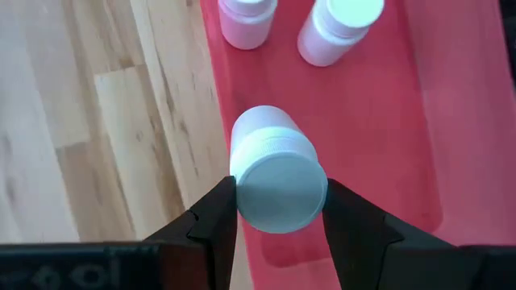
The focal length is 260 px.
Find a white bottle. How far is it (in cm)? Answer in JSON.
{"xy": [246, 15], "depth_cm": 16.3}
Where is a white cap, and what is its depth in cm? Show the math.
Location: (276, 170)
Edge pixels: (236, 177), (317, 159)
Apparent span = sqrt((317 - 236)^2 + (177 - 159)^2) = 83 px
Physical span ≈ 3.0 cm
Depth = focal length * physical span / apparent span = 260 * 3.0 / 83 = 9.4 cm
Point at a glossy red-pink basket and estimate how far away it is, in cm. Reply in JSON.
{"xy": [404, 112], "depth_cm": 23.1}
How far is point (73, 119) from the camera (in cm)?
20.9
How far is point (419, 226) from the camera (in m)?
0.231
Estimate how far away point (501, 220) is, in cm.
18.2
